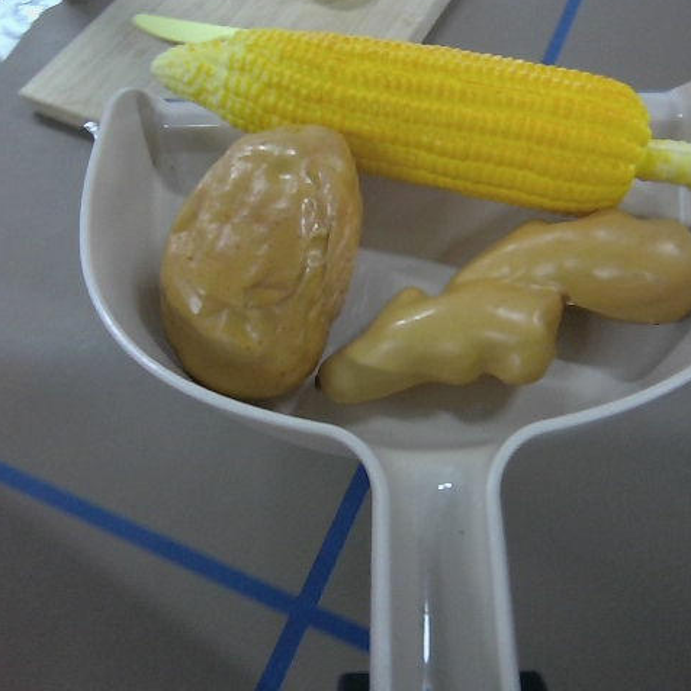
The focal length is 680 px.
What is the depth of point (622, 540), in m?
0.343
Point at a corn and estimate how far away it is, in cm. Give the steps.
Position in the image: (471, 124)
Edge pixels: (427, 182), (451, 48)
Span in the image = √((451 - 427)² + (182 - 48)²) = 136 px
Actual span ≈ 4.0 cm
Depth = focal length × actual span / span in the image = 680 × 4.0 / 136 = 20.0 cm
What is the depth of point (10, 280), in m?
0.438
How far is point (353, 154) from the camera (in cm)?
20.6
